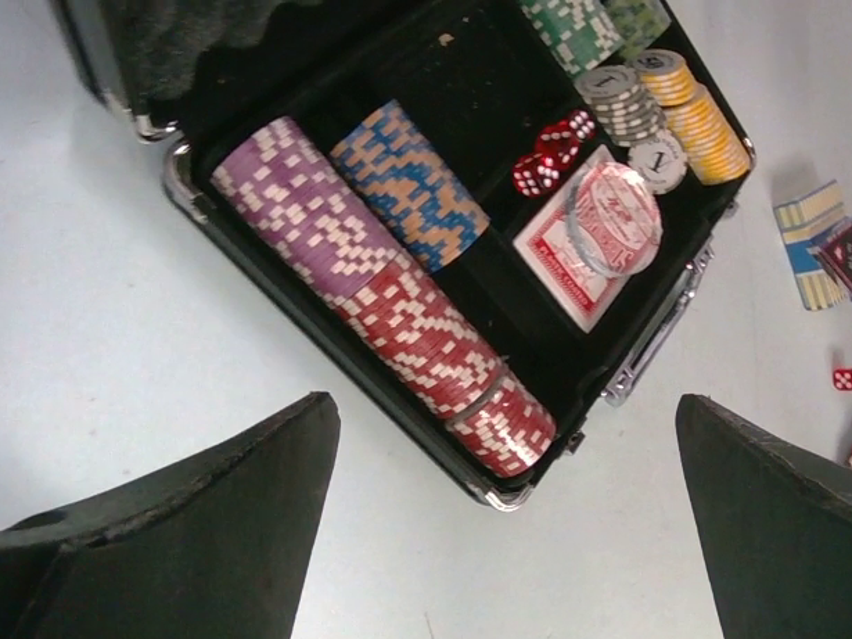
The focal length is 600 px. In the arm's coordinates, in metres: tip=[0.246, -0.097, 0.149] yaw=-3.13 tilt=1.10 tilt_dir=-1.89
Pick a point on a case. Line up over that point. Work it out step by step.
Case: at (198, 68)
Going straight down, the gripper lands at: (336, 407)
Error right in the picture: about -0.067 m
Error up in the picture: about 0.120 m
Picture right, in the arm's axes = (cos(yaw), sin(yaw)) = (cos(-3.13), sin(-3.13)) = (-1.000, -0.012)
Picture up, in the arm's axes = (-sin(yaw), cos(yaw)) = (0.012, -1.000)
Move = error right * picture right + error up * picture up = -0.067 * (-1.000, -0.012) + 0.120 * (0.012, -1.000) = (0.068, -0.119) m
New position = tip + move = (0.246, -0.097) + (0.068, -0.119) = (0.314, -0.216) m
Distance to move = sqrt(0.068^2 + (-0.119)^2) = 0.137 m
Lined up to begin with (within 0.02 m)? 0.137 >= 0.02, so no
